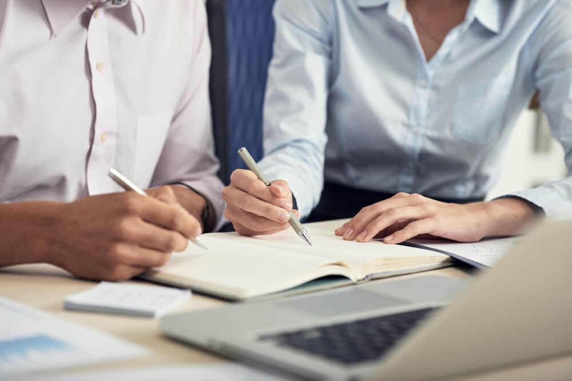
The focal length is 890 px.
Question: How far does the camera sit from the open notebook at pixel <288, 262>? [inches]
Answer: 35.1 in

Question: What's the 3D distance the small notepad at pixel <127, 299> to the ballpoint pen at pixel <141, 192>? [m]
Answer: 0.135 m

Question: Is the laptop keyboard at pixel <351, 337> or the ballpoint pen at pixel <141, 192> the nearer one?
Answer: The laptop keyboard

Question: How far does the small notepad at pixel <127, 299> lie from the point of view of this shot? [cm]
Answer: 79.3 cm

